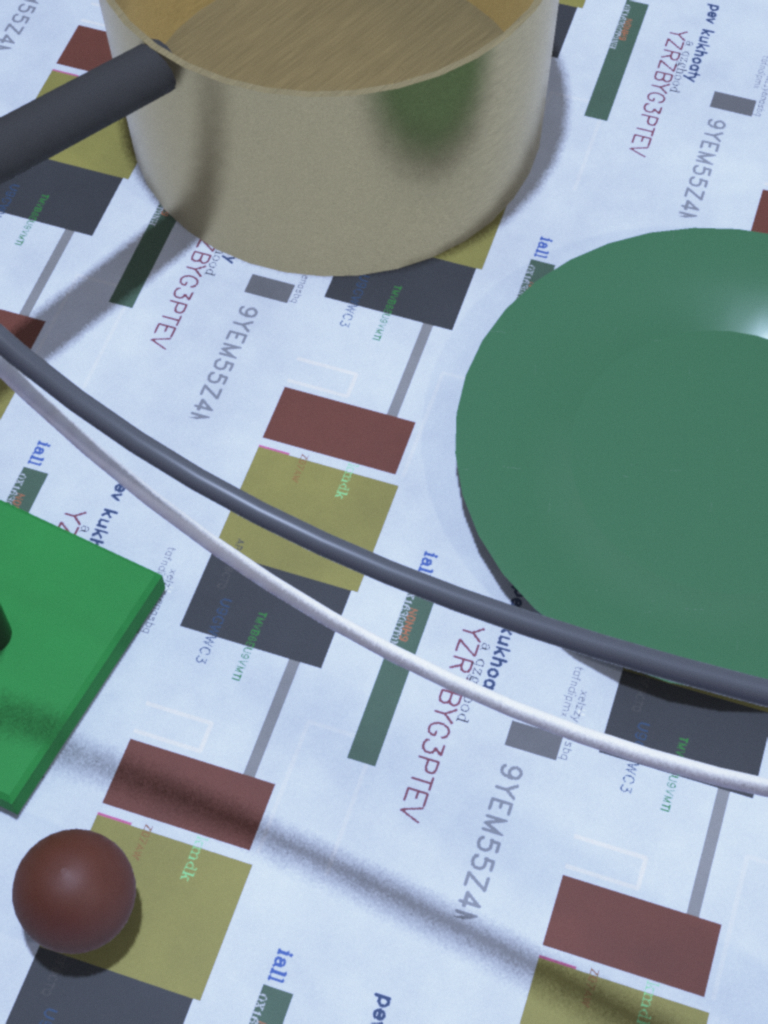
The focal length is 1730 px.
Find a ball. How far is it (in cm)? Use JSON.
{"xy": [73, 891], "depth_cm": 58.6}
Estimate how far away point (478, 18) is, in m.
0.84
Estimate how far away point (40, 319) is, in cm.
76.0
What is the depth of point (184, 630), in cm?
68.2
